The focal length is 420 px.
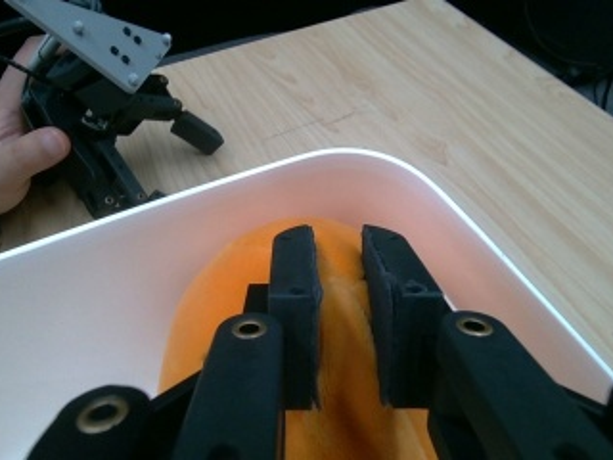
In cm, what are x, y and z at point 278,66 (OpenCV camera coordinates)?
(-2.9, -17.3, 43.9)

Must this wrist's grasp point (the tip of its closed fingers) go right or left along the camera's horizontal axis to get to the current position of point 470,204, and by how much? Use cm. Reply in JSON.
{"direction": "right", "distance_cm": 12.4}

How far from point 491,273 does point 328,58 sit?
1.223ft

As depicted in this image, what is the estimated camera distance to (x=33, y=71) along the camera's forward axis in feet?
0.809

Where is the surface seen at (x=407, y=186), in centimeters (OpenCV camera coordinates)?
(3.7, -1.6, 15.3)

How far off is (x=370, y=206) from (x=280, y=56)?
335mm

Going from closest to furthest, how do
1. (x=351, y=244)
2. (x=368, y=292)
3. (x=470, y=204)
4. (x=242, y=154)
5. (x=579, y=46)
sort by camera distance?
(x=368, y=292) → (x=351, y=244) → (x=470, y=204) → (x=242, y=154) → (x=579, y=46)

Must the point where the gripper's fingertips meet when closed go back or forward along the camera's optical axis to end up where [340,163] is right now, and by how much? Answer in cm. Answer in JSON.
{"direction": "forward", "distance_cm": 4.5}

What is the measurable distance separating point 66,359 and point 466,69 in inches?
17.38

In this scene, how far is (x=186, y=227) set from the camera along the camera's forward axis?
5.85 inches

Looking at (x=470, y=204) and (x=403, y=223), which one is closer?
(x=403, y=223)

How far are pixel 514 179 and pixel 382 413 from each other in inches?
12.60

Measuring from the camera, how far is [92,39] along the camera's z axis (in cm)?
22.2

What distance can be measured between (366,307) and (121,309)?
4.36 inches

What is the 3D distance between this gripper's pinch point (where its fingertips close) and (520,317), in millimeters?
65

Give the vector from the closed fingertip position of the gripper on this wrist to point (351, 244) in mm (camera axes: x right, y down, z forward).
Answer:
(6, -2, 6)

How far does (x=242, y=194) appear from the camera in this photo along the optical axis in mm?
151

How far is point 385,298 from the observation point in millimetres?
80

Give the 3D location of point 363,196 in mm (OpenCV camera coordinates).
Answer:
(23, -13, 167)

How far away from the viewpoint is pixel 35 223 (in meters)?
0.316

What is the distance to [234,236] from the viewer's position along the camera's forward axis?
0.161 meters

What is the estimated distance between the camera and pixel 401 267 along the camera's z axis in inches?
3.37

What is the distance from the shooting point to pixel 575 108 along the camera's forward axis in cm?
40.5

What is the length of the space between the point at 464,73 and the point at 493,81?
3.0cm

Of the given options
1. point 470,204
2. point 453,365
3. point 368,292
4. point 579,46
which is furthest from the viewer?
point 579,46

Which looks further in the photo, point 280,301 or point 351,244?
point 351,244

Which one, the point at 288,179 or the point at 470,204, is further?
the point at 470,204
